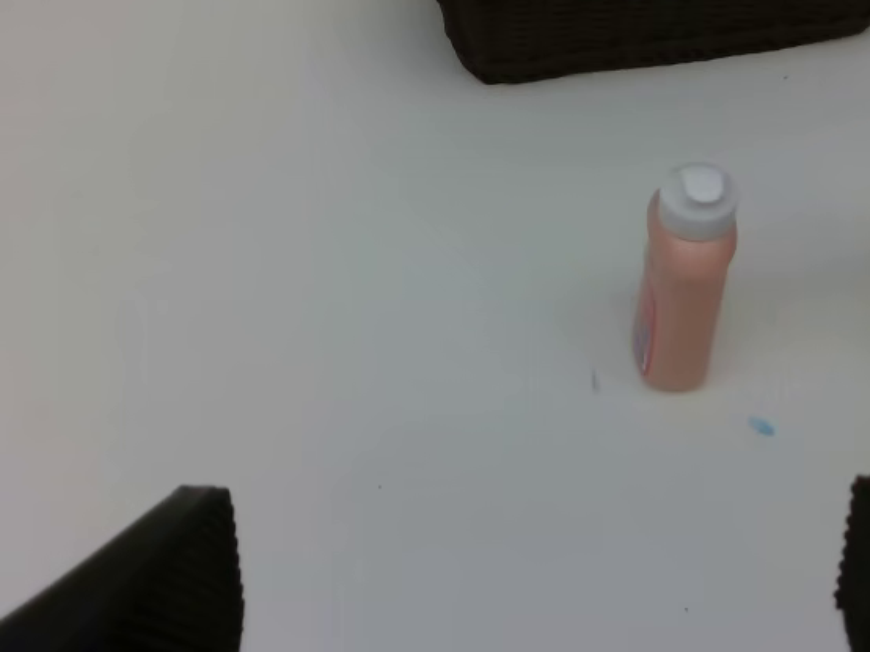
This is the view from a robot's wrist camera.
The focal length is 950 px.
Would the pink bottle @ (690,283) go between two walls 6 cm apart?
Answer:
Yes
